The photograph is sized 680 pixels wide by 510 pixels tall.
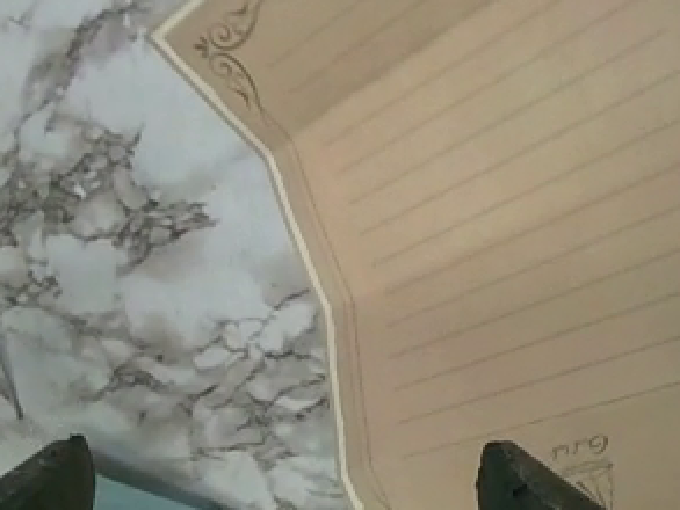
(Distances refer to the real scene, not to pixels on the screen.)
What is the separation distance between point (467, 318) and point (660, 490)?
8.4cm

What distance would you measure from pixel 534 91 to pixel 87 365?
27.8cm

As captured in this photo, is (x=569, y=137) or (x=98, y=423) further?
(x=98, y=423)

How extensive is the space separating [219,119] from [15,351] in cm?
21.2

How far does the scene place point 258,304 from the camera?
0.378 metres

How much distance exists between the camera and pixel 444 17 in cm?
30.3

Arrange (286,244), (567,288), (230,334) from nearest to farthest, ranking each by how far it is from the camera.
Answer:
(567,288), (286,244), (230,334)

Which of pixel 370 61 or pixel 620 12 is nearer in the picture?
pixel 620 12

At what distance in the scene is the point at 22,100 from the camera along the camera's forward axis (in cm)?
46.0

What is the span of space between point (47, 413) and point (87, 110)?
6.78 inches

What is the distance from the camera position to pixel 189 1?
0.325m

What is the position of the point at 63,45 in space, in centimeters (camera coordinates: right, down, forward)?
(-12.9, -9.8, 43.2)

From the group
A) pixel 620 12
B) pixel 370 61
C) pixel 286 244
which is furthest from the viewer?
pixel 286 244

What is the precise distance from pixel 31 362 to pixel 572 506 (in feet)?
1.424

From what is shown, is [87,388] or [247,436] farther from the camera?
[87,388]

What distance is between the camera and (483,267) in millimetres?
310

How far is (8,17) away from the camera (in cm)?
45.7

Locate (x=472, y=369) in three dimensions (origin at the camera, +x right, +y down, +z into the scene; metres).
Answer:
(0.046, 0.040, 0.315)

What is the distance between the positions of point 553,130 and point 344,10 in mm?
81

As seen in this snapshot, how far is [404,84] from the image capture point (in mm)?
319

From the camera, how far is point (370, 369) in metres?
0.342

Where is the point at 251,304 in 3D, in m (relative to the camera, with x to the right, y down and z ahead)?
(-0.037, 0.021, 0.380)

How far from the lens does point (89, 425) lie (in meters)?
0.469
